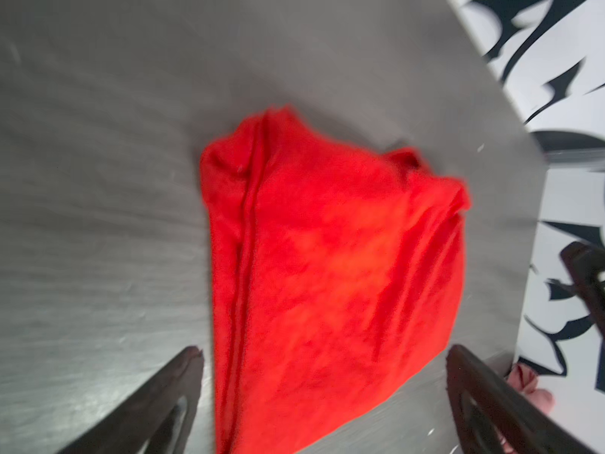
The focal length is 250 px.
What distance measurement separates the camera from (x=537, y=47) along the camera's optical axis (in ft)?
1.10

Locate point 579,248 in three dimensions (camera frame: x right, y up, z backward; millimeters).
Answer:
(170, -13, -144)

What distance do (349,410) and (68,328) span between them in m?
0.19

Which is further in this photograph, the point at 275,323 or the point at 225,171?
the point at 275,323

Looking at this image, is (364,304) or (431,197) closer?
(364,304)

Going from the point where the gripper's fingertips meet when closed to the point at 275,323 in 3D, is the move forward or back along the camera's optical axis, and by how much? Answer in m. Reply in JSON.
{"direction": "forward", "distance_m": 0.073}

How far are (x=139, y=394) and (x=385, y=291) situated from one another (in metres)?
0.19

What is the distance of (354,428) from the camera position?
0.26 m

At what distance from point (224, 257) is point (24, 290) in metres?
0.08

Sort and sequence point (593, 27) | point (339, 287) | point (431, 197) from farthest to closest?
1. point (593, 27)
2. point (431, 197)
3. point (339, 287)

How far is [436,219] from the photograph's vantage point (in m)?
0.24

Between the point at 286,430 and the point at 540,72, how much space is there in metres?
0.57

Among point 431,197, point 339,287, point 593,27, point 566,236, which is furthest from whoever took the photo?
point 566,236

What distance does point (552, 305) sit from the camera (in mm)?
571

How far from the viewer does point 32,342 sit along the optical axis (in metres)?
0.12

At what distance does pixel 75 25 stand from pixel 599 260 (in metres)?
0.29

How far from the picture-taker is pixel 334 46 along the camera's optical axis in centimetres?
18.7

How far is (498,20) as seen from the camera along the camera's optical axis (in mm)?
312

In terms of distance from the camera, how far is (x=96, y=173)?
0.402ft

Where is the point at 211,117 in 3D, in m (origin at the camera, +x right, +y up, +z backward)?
(-0.051, 0.058, -0.146)

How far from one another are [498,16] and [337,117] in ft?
1.02

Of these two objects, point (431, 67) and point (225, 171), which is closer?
point (225, 171)

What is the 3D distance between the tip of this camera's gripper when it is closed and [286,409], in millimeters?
107

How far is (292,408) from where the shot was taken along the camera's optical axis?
0.585 feet

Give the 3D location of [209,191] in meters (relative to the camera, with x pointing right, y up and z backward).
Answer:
(-0.052, 0.019, -0.146)

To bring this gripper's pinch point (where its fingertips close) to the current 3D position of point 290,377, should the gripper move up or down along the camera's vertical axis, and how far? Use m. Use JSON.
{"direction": "down", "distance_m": 0.048}

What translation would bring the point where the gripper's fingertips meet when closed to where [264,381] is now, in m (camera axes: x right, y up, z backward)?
(-0.030, -0.045, -0.072)
